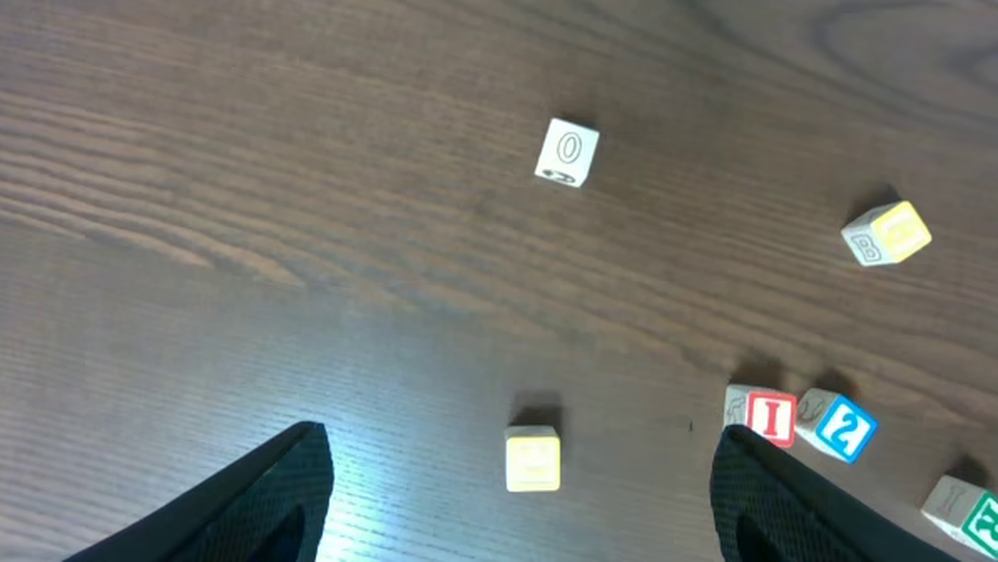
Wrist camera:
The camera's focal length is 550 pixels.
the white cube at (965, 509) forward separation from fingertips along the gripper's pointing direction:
15 cm
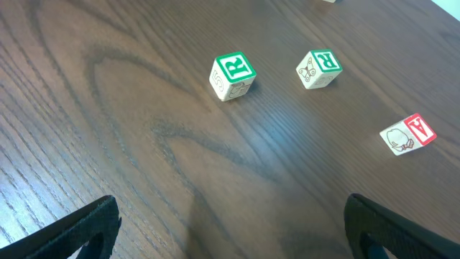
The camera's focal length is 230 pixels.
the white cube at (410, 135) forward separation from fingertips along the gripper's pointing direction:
14 cm
